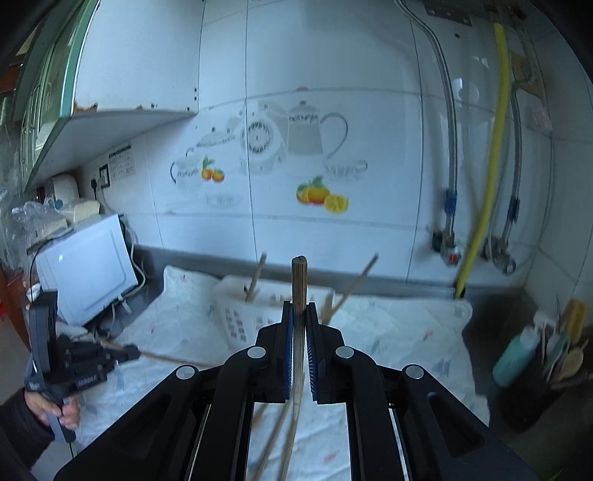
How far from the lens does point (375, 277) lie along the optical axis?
44.2 centimetres

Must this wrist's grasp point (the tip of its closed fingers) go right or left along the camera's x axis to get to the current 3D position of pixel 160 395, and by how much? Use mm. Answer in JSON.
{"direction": "left", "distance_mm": 43}

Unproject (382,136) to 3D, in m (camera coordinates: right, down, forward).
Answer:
(0.149, -0.198, 0.337)

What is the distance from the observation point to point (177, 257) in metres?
0.58

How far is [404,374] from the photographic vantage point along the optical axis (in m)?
0.06

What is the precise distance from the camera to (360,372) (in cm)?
6.7

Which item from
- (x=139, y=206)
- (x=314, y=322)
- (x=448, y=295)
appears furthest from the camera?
(x=139, y=206)

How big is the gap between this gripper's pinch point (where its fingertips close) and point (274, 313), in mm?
207

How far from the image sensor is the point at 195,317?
498 millimetres

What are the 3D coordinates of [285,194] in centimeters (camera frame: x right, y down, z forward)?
(-2.1, -11.3, 43.5)

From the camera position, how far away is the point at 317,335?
92mm

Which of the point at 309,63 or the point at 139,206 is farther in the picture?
the point at 139,206

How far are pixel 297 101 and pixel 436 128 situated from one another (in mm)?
253

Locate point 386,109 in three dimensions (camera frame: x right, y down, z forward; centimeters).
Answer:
(15.5, -24.4, 31.3)

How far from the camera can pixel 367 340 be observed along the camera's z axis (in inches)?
16.83

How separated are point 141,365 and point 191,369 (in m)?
0.44

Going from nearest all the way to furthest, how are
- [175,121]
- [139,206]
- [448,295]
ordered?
1. [448,295]
2. [175,121]
3. [139,206]

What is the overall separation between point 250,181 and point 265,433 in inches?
17.93

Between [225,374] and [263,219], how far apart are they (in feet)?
1.39

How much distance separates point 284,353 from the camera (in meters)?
0.08

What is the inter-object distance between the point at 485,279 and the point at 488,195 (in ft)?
0.64

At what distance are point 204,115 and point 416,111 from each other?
1.407 ft

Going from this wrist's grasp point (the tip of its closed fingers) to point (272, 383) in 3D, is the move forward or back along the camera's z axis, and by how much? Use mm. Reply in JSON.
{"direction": "back", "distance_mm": 61}

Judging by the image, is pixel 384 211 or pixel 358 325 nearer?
pixel 384 211

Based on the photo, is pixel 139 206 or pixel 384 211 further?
pixel 139 206

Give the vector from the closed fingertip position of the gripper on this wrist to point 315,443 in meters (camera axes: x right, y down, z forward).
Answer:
(0.027, 0.236, 0.109)

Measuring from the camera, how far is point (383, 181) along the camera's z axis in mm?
369
